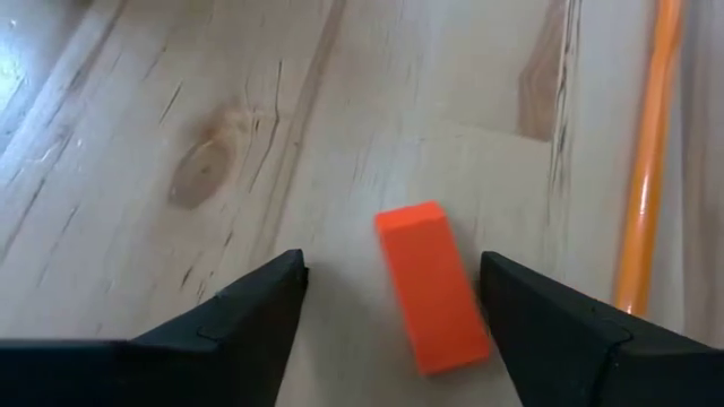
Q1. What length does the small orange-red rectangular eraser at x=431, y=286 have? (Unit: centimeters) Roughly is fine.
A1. about 4 centimeters

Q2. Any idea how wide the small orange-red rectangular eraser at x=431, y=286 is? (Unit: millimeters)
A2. about 19 millimeters

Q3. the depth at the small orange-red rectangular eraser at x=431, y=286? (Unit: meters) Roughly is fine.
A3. about 0.09 meters

